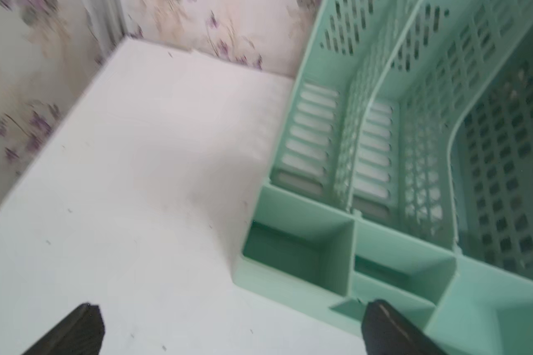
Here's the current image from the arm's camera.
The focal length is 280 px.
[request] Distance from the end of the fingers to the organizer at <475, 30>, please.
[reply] Approx. 365 mm
